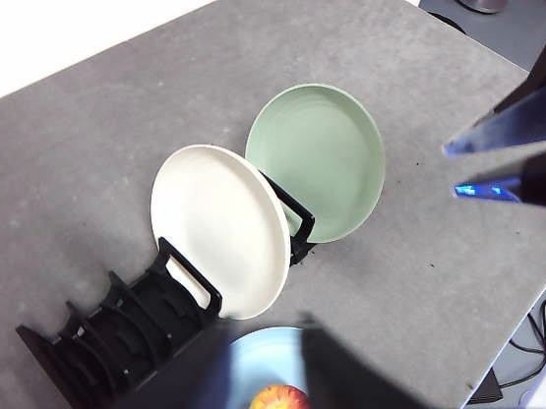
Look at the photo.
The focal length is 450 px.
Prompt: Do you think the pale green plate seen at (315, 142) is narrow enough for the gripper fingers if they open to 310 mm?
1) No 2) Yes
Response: 2

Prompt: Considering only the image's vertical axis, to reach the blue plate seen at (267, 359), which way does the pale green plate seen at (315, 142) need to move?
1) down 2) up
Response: 1

